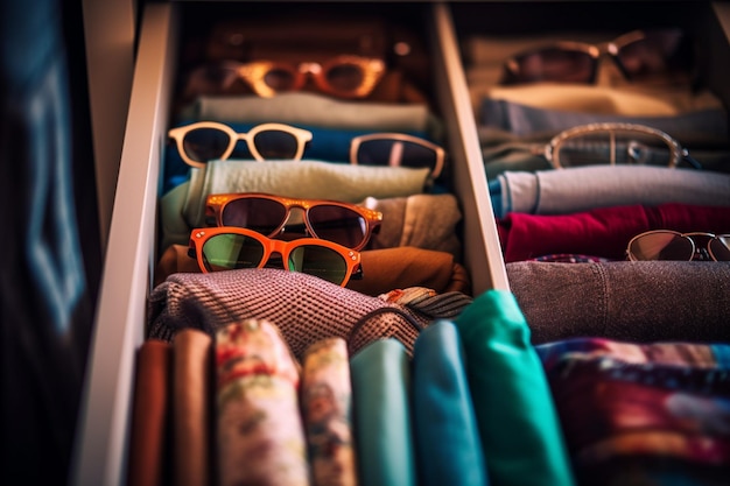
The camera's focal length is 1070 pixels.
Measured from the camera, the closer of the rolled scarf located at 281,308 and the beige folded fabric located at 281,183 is the rolled scarf.
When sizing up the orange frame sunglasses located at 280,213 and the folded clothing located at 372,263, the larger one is the folded clothing.
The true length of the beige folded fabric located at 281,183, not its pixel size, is 0.238 m.
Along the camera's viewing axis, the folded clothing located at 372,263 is 0.894 m out.
